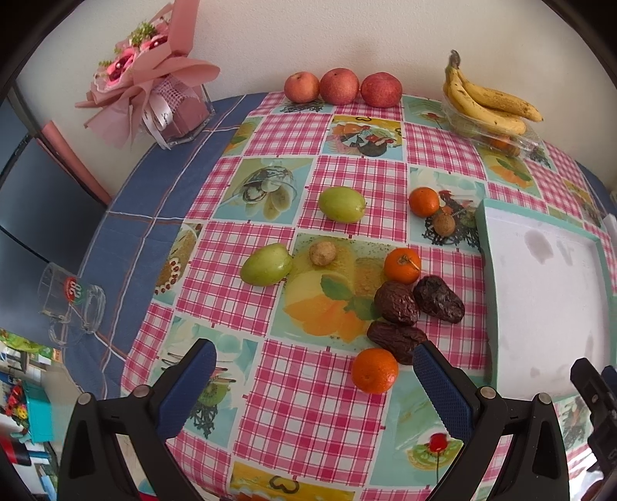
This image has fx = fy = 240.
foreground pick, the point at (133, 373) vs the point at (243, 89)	the point at (133, 373)
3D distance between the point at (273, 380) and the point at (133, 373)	7 in
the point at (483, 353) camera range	7 in
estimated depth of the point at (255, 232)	11 in
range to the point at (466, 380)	3 in
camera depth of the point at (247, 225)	11 in
